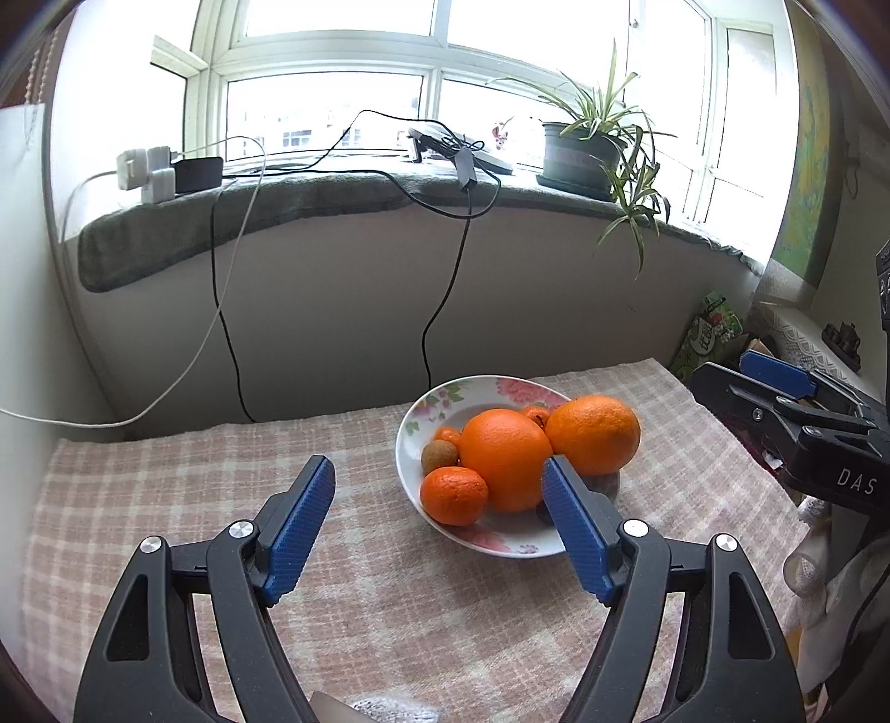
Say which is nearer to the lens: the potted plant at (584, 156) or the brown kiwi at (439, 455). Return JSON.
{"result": "brown kiwi"}

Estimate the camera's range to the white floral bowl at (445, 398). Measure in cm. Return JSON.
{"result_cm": 29.9}

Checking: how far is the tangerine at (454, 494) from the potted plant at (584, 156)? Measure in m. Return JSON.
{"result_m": 0.517}

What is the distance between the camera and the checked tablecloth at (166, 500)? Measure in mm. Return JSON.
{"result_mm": 200}

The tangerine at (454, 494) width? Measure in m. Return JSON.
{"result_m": 0.040}

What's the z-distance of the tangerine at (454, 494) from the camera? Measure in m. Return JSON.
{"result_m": 0.184}

